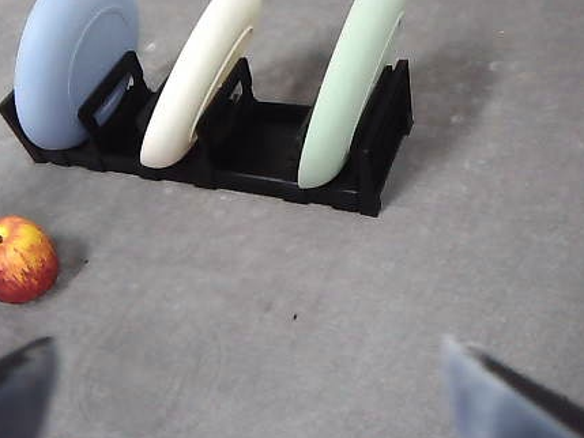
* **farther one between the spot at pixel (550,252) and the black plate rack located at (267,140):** the black plate rack located at (267,140)
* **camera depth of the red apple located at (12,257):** 20 inches
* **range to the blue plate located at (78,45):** 21 inches
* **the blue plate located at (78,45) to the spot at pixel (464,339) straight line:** 16 inches
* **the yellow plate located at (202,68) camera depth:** 19 inches
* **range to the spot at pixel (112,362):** 19 inches
